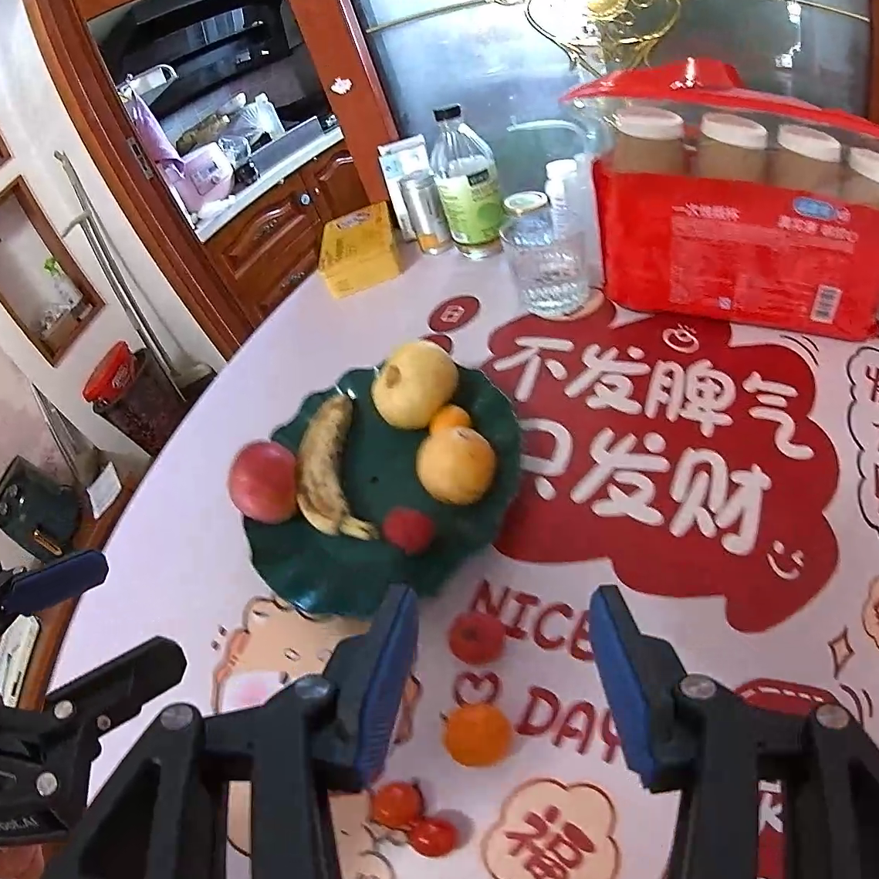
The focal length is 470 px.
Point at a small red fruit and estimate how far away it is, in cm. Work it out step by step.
Position in the image: (477, 634)
Edges: (449, 632), (504, 643)
Apparent span = sqrt((504 - 449)^2 + (643 - 632)^2) = 56 px
Actual span ≈ 3.4 cm
Depth = focal length * actual span / apparent span = 470 * 3.4 / 56 = 28.5 cm
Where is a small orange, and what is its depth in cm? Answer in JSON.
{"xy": [477, 735], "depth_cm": 23.0}
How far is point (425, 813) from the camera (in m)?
0.23
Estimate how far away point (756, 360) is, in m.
0.38
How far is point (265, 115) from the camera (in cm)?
110.8
